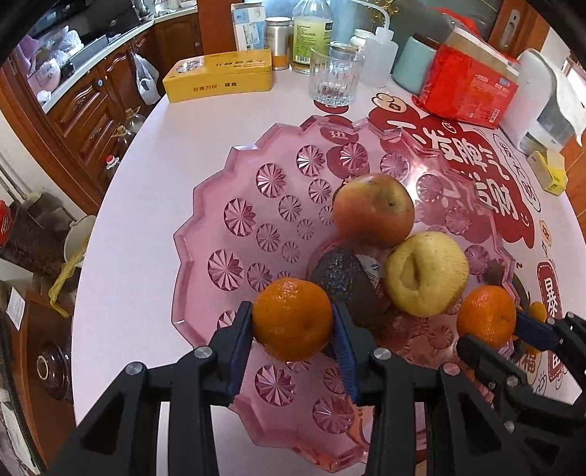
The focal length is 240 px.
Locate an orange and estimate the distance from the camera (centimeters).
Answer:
[291, 318], 9.6 centimeters

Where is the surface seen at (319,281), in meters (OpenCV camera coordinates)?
(0.018, 0.029, 0.158)

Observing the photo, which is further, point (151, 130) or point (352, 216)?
point (151, 130)

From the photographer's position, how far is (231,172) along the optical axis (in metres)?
0.174

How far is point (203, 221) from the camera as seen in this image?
6.10 inches

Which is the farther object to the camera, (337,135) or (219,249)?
(337,135)

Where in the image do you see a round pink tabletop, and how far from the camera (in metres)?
(143, 203), 0.231 metres

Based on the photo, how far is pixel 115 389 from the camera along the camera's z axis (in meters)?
0.048

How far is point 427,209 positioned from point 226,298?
0.202 meters

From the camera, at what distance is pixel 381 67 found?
1.117 ft

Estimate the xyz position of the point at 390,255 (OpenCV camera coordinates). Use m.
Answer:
(0.078, 0.014, 0.179)

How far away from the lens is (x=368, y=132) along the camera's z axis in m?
0.206

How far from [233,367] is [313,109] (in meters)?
0.347

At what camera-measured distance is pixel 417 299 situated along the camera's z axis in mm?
148

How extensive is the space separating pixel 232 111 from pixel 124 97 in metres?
1.299

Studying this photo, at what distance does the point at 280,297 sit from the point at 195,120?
31.4 centimetres

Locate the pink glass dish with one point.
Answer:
(229, 257)

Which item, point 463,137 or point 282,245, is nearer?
point 282,245

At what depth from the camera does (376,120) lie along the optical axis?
1.051 ft

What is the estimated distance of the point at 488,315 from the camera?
102 mm
